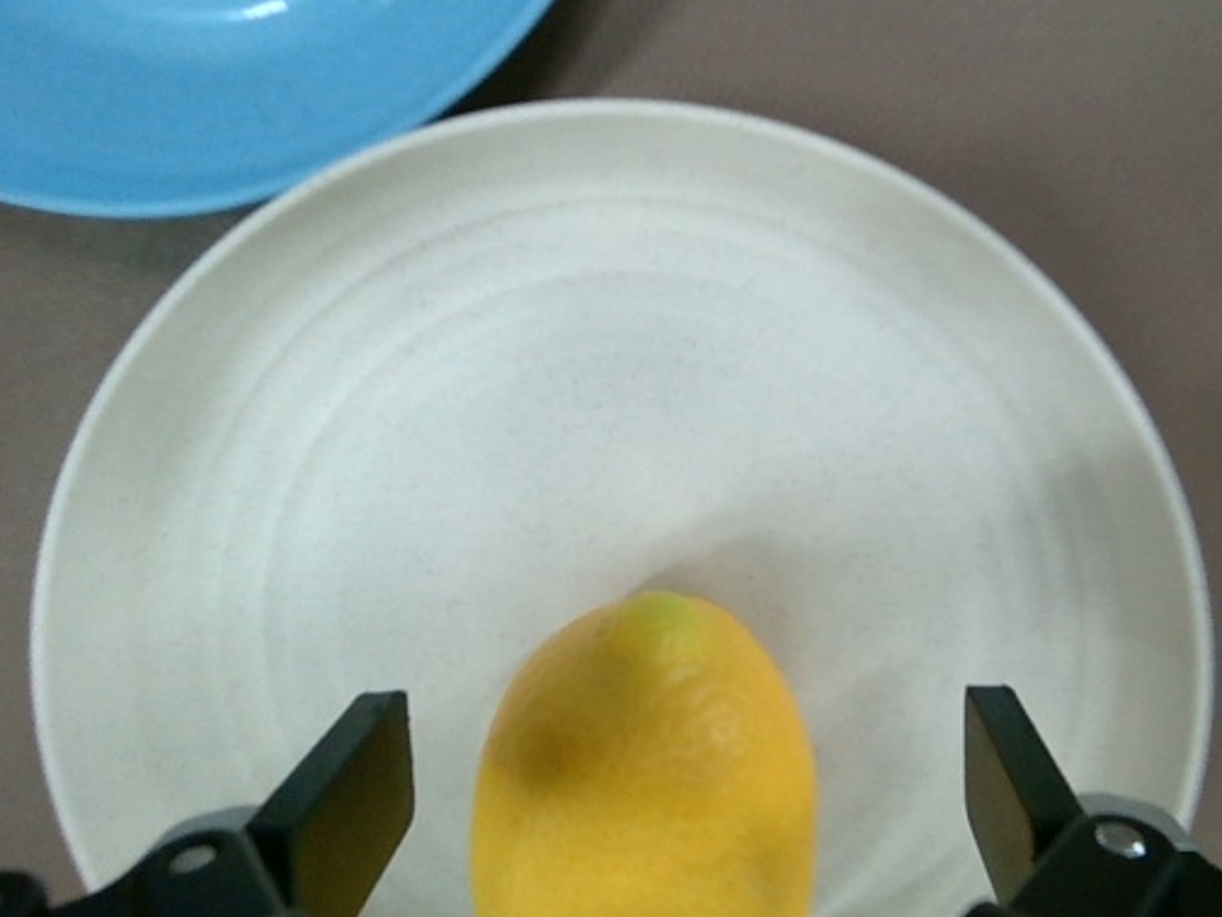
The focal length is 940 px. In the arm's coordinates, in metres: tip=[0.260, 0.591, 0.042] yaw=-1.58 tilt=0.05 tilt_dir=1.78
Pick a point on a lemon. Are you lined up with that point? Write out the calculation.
Lemon: pixel (648, 787)
Going straight down, the gripper lands at: (688, 704)
Offset right in the image ~ -0.006 m
Offset up in the image ~ -0.009 m
Image right, in the arm's axes = (cos(yaw), sin(yaw)) = (cos(-1.58), sin(-1.58)) = (-0.009, -1.000)
Image up, in the arm's axes = (-sin(yaw), cos(yaw)) = (1.000, -0.009)
Move = offset right * image right + offset up * image up = -0.006 * (-0.009, -1.000) + (-0.009) * (1.000, -0.009) = (-0.009, 0.006) m
Goal = tip + move = (0.260, 0.591) + (-0.009, 0.006) = (0.251, 0.597) m
Length of the move = sqrt((-0.009)**2 + 0.006**2) = 0.011 m
Lined up (within 0.02 m)? 0.011 < 0.02, so yes
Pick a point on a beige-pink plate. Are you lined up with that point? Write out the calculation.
Beige-pink plate: pixel (699, 333)
Going straight down, the gripper lands at: (688, 704)
Offset right in the image ~ 0.000 m
Offset up in the image ~ 0.062 m
Image right, in the arm's axes = (cos(yaw), sin(yaw)) = (cos(-1.58), sin(-1.58)) = (-0.009, -1.000)
Image up, in the arm's axes = (-sin(yaw), cos(yaw)) = (1.000, -0.009)
Move = offset right * image right + offset up * image up = 0.000 * (-0.009, -1.000) + 0.062 * (1.000, -0.009) = (0.062, -0.001) m
Goal = tip + move = (0.260, 0.591) + (0.062, -0.001) = (0.322, 0.590) m
Length of the move = sqrt(0.062**2 + (-0.001)**2) = 0.062 m
Lined up (within 0.02 m)? 0.062 >= 0.02, so no
